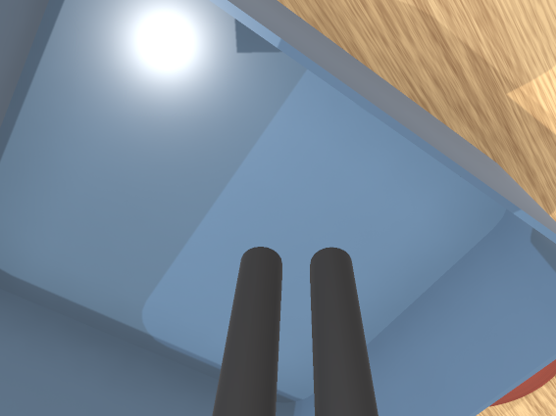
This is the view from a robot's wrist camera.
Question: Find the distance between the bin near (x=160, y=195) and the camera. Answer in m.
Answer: 0.217 meters

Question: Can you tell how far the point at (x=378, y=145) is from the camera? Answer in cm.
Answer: 20.3 centimeters

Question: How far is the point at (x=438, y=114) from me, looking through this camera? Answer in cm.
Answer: 19.9 centimeters

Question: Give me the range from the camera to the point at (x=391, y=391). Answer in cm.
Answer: 23.2 centimeters

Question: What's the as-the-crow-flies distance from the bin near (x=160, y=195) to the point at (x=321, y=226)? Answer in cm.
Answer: 8.0 centimeters

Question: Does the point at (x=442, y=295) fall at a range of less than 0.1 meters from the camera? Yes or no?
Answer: no

